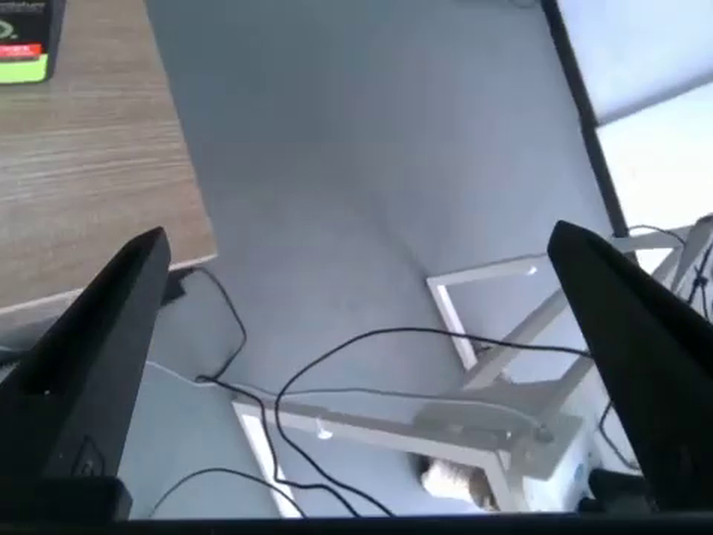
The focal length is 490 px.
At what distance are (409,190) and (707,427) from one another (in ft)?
5.29

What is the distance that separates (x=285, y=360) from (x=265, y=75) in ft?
2.58

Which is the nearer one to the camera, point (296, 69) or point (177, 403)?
point (177, 403)

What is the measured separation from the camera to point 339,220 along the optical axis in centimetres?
144.6

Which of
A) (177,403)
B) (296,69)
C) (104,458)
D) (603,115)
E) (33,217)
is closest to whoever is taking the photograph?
(104,458)

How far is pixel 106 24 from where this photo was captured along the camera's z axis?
33.2 centimetres

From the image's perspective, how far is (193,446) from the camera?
40.70 inches

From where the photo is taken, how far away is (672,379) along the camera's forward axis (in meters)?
0.09

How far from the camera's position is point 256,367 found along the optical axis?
121.0 centimetres

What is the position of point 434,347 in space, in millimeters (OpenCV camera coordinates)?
(255, 262, 1635)

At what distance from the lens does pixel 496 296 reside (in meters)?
1.90

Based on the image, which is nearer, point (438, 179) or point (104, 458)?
point (104, 458)

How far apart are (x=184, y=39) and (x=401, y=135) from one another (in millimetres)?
766

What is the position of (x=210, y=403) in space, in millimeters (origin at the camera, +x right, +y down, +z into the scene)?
(-329, 304, 1067)

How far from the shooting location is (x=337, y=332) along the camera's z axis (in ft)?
4.57

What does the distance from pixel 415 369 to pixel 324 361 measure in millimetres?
358

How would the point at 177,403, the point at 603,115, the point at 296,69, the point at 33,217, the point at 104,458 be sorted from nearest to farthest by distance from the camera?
1. the point at 104,458
2. the point at 33,217
3. the point at 177,403
4. the point at 296,69
5. the point at 603,115

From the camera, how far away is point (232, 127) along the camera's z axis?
1.25m

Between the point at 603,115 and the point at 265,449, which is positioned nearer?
the point at 265,449

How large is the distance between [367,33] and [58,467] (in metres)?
1.74

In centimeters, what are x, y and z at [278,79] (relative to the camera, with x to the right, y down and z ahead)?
(-22.2, -53.5, 135.9)

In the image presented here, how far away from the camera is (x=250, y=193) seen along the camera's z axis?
126.0 centimetres

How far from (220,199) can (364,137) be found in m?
0.56
